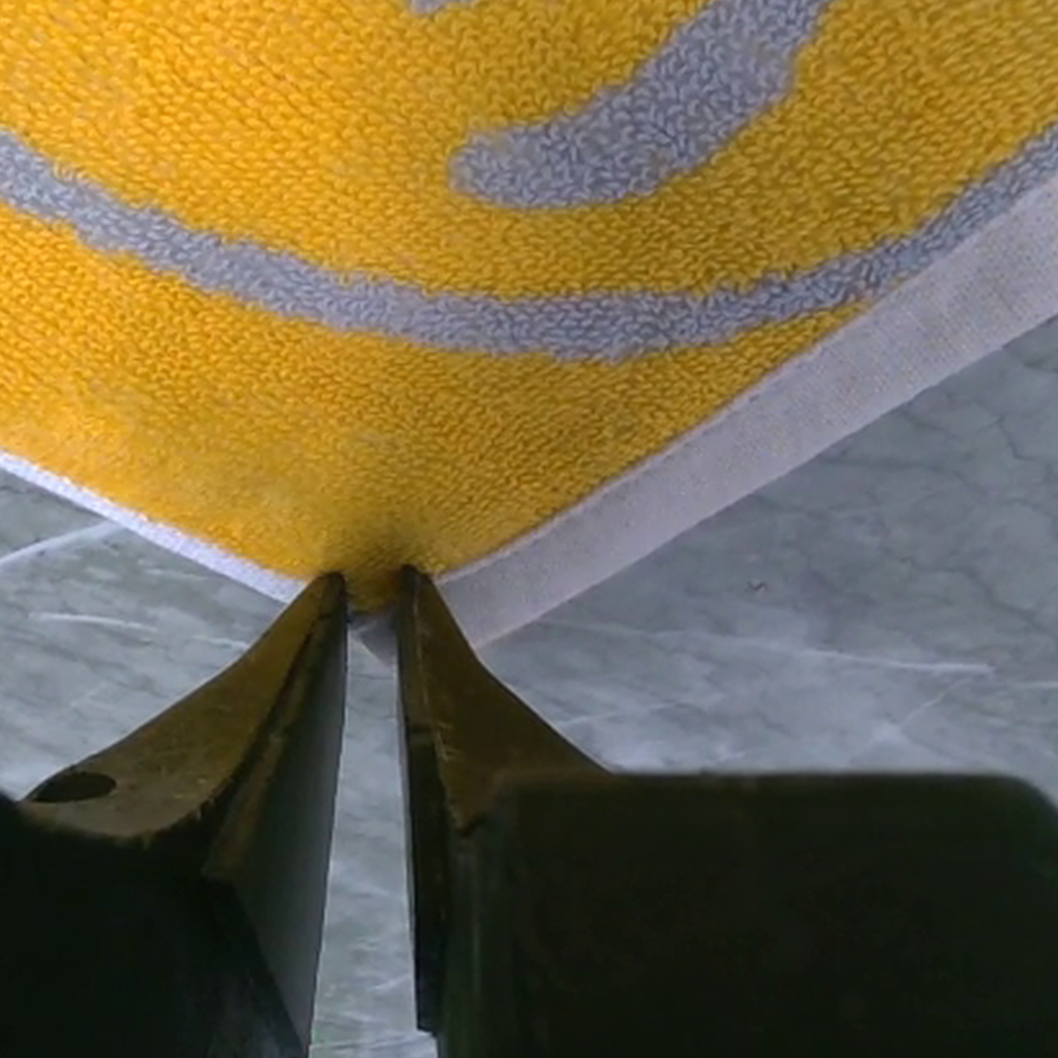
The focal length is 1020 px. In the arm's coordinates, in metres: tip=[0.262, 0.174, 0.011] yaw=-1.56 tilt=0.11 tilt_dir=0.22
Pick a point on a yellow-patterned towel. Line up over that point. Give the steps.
Yellow-patterned towel: at (456, 217)
Where the gripper would land: (370, 596)
Gap right in the image ≈ 0.011 m
Gap up in the image ≈ 0.065 m
Image right, in the arm's axes = (cos(yaw), sin(yaw)) = (cos(-1.56), sin(-1.56)) = (0.011, -1.000)
Image up, in the arm's axes = (-sin(yaw), cos(yaw)) = (1.000, 0.011)
Move = gap right · image right + gap up · image up = 0.011 · (0.011, -1.000) + 0.065 · (1.000, 0.011) = (0.065, -0.010) m
Goal = tip + move = (0.262, 0.174) + (0.065, -0.010) = (0.327, 0.164) m
Length of the move = √(0.065² + (-0.010)²) = 0.066 m
Lined up before the move (within 0.02 m)? 0.066 ≥ 0.02, so no
